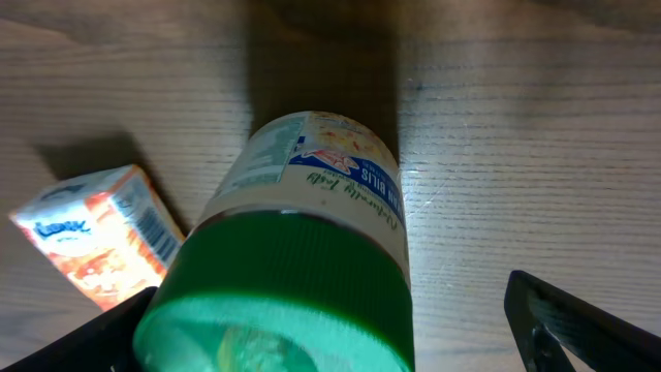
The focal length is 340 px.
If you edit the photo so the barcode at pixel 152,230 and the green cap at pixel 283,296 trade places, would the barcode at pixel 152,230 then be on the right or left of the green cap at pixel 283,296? Right.
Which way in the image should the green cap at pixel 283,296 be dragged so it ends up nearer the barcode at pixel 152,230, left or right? Left.
